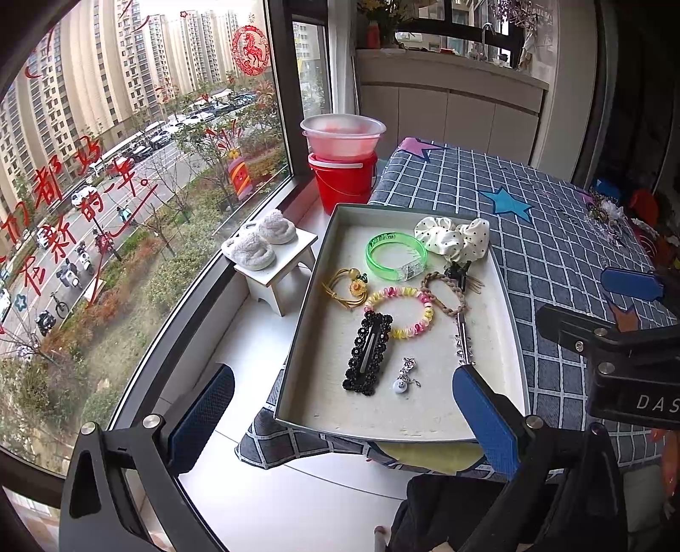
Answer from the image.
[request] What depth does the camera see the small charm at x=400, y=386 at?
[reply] Approximately 21.4 cm.
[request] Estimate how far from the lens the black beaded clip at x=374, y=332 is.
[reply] Approximately 24.3 cm.
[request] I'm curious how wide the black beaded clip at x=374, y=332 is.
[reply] Approximately 2.9 cm.
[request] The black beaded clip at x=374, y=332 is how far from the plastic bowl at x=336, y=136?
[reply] Approximately 98.2 cm.
